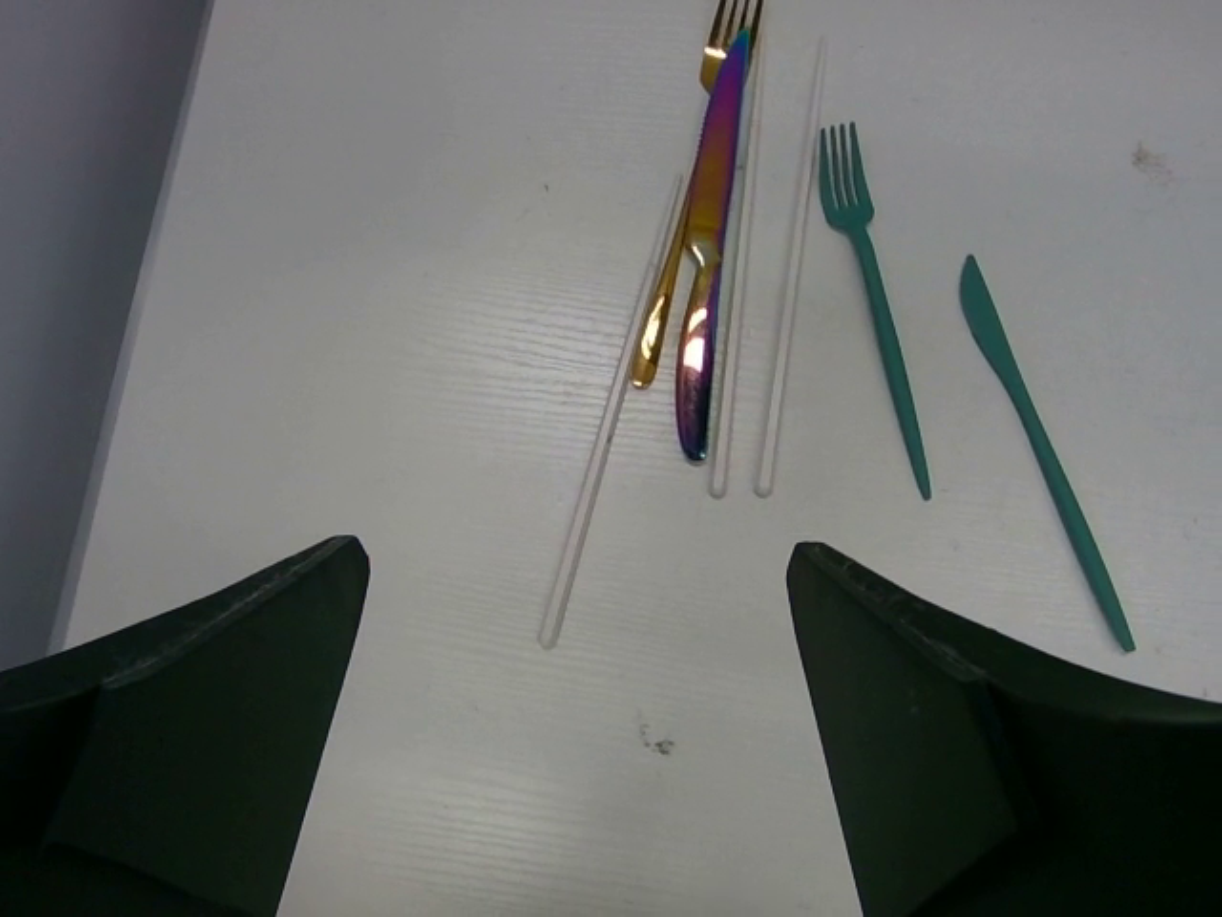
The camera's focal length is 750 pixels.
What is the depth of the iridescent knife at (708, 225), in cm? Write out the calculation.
Physical size ≈ 19.6 cm
Opposite edges: (684, 452), (726, 57)
Size in pixels = sqrt((726 - 684)^2 + (452 - 57)^2) = 397 px
Depth = focal length * physical size / size in pixels = 750 * 19.6 / 397 = 37.0 cm
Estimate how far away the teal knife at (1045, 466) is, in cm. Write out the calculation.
Physical size ≈ 18.1 cm
Opposite edges: (962, 270), (1123, 648)
Size in pixels = sqrt((1123 - 962)^2 + (648 - 270)^2) = 411 px
Depth = focal length * physical size / size in pixels = 750 * 18.1 / 411 = 33.0 cm
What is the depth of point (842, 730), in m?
0.117
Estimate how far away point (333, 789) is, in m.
0.329
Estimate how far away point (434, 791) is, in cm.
32.7
